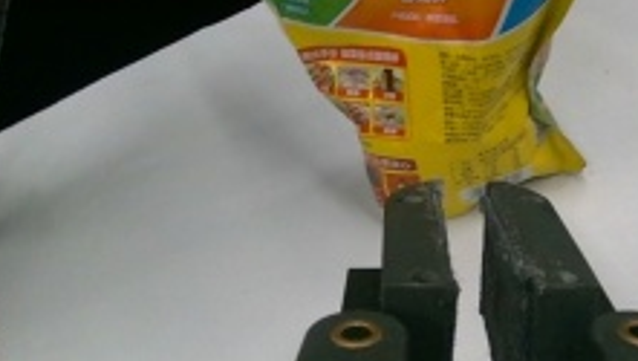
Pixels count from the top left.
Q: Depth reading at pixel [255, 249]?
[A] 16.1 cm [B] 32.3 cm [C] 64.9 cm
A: B
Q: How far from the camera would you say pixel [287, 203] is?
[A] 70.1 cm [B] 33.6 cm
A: B
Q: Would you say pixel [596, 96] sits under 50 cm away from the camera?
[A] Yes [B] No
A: A
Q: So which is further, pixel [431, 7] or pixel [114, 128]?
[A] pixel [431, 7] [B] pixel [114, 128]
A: B
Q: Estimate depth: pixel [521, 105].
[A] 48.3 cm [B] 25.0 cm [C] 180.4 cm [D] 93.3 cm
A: B
